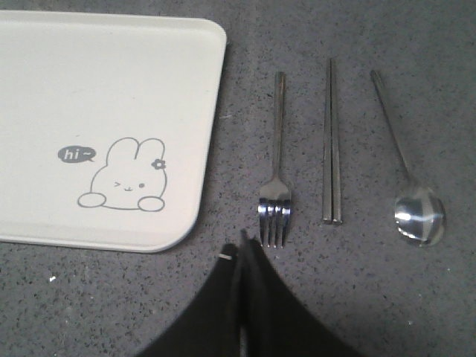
1. Which of the fork seen at column 275, row 193 or the spoon seen at column 420, row 219 could be slid left, as the camera sees it, without getting any closer to the other?
The fork.
2. If the robot exchanged the positions of the spoon seen at column 420, row 219 and the fork seen at column 275, row 193, would the spoon seen at column 420, row 219 appear on the right or left of the fork seen at column 275, row 193?
Left.
